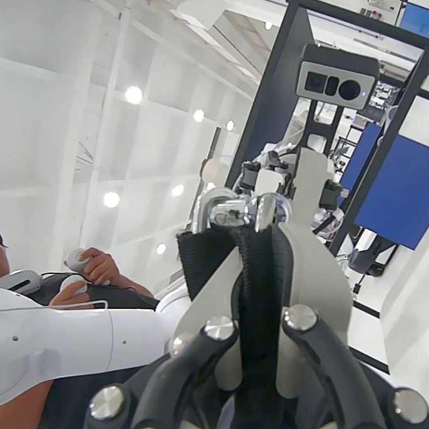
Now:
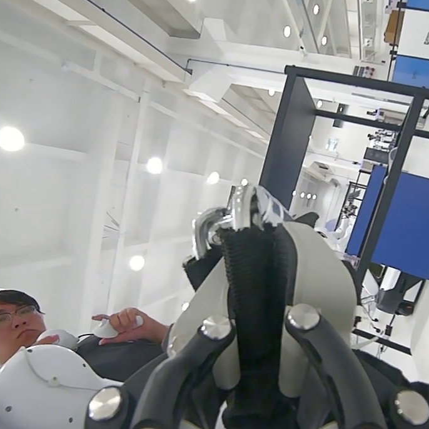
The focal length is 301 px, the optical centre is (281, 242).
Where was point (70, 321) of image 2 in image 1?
[38, 255]
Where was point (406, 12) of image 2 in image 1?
out of view
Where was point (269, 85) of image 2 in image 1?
[267, 17]
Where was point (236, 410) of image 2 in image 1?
moved
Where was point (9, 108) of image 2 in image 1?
out of view
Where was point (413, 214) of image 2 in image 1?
[400, 179]
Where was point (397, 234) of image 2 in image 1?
[381, 197]
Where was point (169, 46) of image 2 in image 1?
out of view
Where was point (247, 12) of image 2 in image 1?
out of view
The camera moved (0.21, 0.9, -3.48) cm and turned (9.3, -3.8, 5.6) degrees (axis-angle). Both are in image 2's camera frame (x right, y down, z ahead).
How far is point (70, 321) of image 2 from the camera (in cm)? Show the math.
Match in image 1: (38, 255)
Lens distortion: too large to triangulate
Estimated depth ≈ 363.2 cm
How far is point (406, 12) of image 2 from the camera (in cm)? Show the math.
Match in image 1: out of view, so can't triangulate
Estimated depth ≈ 314.5 cm
